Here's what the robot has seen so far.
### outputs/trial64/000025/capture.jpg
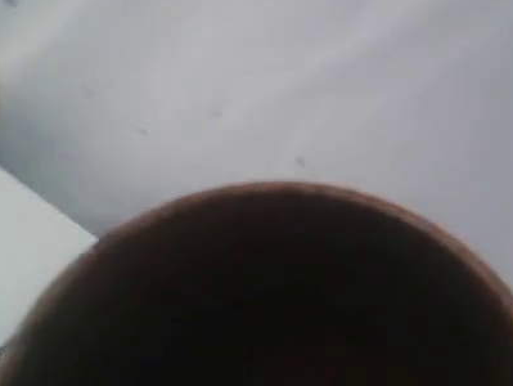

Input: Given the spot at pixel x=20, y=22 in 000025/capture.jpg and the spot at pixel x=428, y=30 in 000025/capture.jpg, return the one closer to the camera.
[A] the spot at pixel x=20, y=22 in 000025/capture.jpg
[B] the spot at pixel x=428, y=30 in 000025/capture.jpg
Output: [B]
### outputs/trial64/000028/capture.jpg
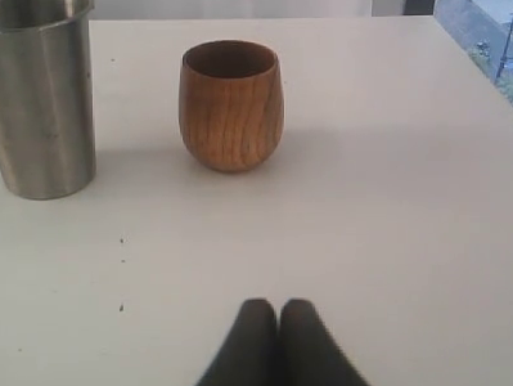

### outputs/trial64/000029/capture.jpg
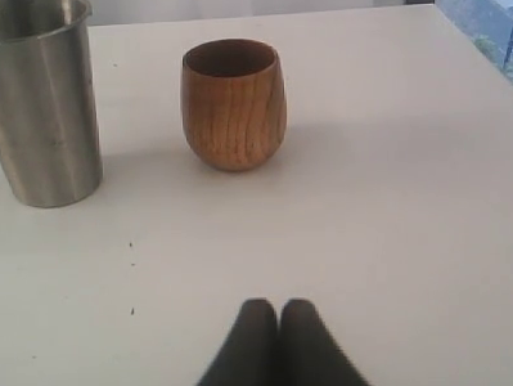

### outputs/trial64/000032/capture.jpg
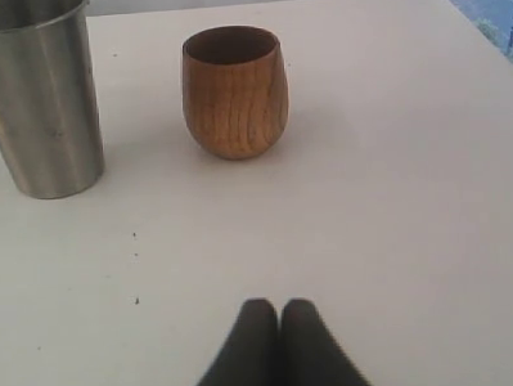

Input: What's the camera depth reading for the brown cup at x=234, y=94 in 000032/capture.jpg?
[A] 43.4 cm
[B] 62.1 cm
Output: [A]
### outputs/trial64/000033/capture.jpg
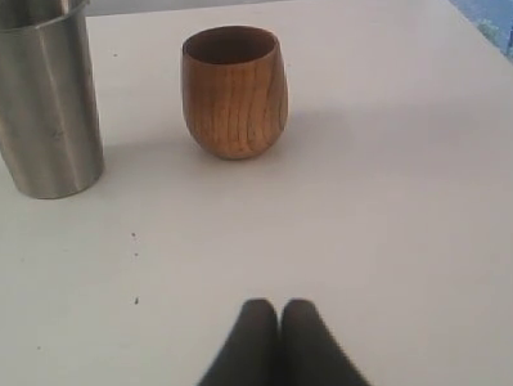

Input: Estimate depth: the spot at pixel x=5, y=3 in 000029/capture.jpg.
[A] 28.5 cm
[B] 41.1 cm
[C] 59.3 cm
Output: [B]
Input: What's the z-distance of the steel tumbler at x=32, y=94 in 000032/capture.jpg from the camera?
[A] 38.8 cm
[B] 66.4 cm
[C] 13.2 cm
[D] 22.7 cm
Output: [A]
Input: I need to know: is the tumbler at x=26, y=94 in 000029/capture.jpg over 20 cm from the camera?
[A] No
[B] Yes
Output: [B]
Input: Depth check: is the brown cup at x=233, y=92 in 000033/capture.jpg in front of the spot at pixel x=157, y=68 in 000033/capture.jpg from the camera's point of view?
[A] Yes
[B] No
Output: [A]
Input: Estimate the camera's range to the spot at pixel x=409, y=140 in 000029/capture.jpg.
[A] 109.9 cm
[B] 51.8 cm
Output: [B]
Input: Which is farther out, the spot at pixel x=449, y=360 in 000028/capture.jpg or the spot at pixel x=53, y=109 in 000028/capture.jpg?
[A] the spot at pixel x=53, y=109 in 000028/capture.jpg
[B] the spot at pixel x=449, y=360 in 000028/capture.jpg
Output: [A]
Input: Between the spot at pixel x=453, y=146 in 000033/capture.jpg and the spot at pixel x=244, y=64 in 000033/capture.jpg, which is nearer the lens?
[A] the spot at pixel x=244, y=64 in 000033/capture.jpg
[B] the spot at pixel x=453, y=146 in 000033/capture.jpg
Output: [A]
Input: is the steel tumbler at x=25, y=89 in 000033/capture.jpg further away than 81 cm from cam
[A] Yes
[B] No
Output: [B]
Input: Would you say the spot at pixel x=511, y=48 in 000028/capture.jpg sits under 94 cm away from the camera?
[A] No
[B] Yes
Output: [A]
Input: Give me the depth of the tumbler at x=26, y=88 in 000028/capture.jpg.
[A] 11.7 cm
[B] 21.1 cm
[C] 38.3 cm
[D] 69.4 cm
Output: [C]
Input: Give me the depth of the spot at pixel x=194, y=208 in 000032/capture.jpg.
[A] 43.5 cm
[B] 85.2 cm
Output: [A]
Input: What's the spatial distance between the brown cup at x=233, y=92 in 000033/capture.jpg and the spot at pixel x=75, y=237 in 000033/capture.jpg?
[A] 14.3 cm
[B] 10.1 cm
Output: [A]
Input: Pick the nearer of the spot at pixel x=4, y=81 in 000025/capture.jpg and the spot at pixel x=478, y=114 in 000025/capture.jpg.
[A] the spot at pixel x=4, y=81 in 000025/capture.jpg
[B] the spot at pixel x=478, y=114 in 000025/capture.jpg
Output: [B]
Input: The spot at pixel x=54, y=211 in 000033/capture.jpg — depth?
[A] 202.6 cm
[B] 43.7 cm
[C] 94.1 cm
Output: [B]
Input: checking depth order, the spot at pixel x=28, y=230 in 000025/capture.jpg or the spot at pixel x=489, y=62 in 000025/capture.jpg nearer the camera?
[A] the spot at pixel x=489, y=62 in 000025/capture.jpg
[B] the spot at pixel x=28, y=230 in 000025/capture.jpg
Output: [A]
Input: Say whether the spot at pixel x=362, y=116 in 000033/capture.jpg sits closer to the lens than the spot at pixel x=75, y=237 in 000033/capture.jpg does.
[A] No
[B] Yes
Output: [A]
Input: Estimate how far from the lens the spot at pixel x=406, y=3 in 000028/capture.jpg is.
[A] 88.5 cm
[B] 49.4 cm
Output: [A]
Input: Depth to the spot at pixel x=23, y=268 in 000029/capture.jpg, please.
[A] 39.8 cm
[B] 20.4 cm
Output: [A]
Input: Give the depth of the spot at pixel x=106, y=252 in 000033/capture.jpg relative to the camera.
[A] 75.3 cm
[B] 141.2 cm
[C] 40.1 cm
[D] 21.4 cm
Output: [C]
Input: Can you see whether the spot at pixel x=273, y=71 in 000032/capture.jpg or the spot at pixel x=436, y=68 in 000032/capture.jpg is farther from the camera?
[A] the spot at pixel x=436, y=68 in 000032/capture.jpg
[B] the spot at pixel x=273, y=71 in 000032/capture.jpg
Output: [A]
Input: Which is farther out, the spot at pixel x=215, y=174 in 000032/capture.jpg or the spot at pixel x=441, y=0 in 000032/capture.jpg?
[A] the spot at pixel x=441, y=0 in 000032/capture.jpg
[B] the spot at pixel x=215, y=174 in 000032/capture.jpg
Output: [A]
